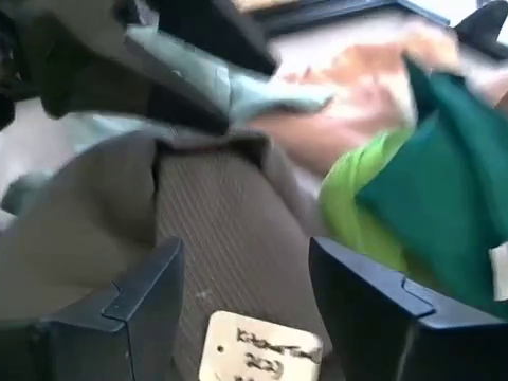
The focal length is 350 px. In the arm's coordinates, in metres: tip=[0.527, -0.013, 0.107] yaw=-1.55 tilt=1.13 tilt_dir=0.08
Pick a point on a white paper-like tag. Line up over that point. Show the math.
White paper-like tag: pixel (257, 350)
Spot straight below the gripper: (255, 321)
Gap right in the image ≈ 0.000 m
Gap up in the image ≈ -0.010 m
Image right, in the arm's axes = (cos(yaw), sin(yaw)) = (cos(-1.55), sin(-1.55)) = (0.021, -1.000)
Image up, in the arm's axes = (-sin(yaw), cos(yaw)) = (1.000, 0.021)
Move = gap right * image right + gap up * image up = 0.000 * (0.021, -1.000) + (-0.010) * (1.000, 0.021) = (-0.010, 0.000) m
Target = tip + move = (0.527, -0.013) + (-0.010, 0.000) = (0.517, -0.013) m
Distance to move = sqrt((-0.010)^2 + 0.000^2) = 0.010 m
Already lined up (within 0.02 m)? 0.010 < 0.02, so yes
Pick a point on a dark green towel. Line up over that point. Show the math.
Dark green towel: pixel (457, 196)
Spot straight below the gripper: (255, 321)
Gap right in the image ≈ 0.107 m
Gap up in the image ≈ 0.058 m
Image right, in the arm's axes = (cos(yaw), sin(yaw)) = (cos(-1.55), sin(-1.55)) = (0.021, -1.000)
Image up, in the arm's axes = (-sin(yaw), cos(yaw)) = (1.000, 0.021)
Move = gap right * image right + gap up * image up = 0.107 * (0.021, -1.000) + 0.058 * (1.000, 0.021) = (0.060, -0.106) m
Target = tip + move = (0.527, -0.013) + (0.060, -0.106) = (0.587, -0.119) m
Distance to move = sqrt(0.060^2 + (-0.106)^2) = 0.122 m
Already lined up (within 0.02 m)? 0.122 >= 0.02, so no
